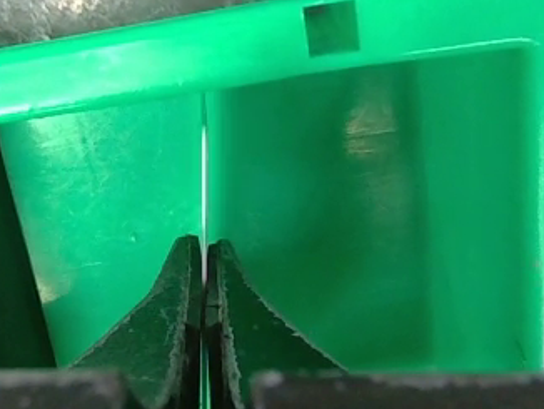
Estimate depth: pixel (45, 0). No need to be exact.
16 centimetres
So is pixel (162, 169) further from the camera than 8 centimetres, would you say? Yes or no?
Yes
What depth does the camera see pixel (92, 363) at? No need to be exact.
8 centimetres
Judging from the image, how far is pixel (162, 169) from pixel (45, 0)? No need to be exact.
5 centimetres
Distance of pixel (419, 331) from camera < 40 centimetres? Yes or no?
Yes
How far away from the viewer does pixel (70, 171) sit? No need to be exact.
18 centimetres
the depth at pixel (114, 184)? No need to be exact.
18 centimetres
If I drew a straight line from pixel (419, 331) to pixel (114, 184), how long would it be? No need to be exact.
9 centimetres
